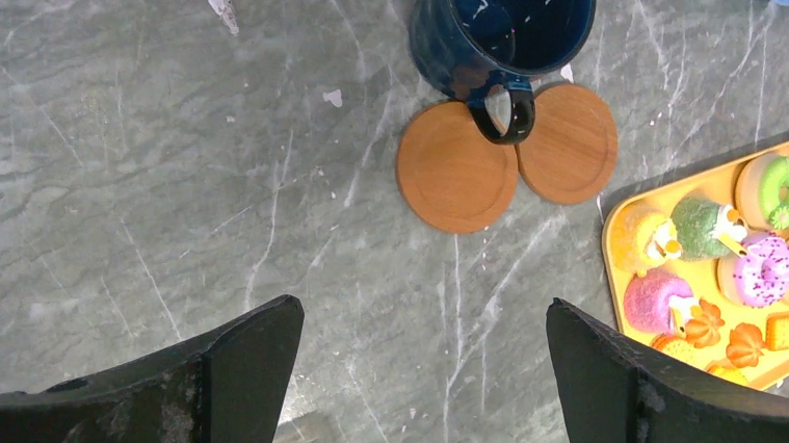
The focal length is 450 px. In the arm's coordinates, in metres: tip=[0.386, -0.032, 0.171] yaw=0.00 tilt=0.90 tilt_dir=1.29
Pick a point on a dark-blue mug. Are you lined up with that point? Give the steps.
Dark-blue mug: at (543, 28)
Going straight down, the gripper lands at: (352, 269)
Offset right in the image ≈ 0.110 m
Offset up in the image ≈ 0.155 m
Image right, in the arm's axes = (cos(yaw), sin(yaw)) = (cos(0.00), sin(0.00)) = (1.000, 0.000)
Image up, in the arm's axes = (-sin(yaw), cos(yaw)) = (0.000, 1.000)
Move = offset right * image right + offset up * image up = 0.110 * (1.000, 0.000) + 0.155 * (0.000, 1.000) = (0.110, 0.155) m
Goal = tip + move = (0.386, -0.032) + (0.110, 0.155) = (0.496, 0.123) m
Length of the move = sqrt(0.110^2 + 0.155^2) = 0.190 m
Lined up (within 0.02 m)? 0.190 >= 0.02, so no
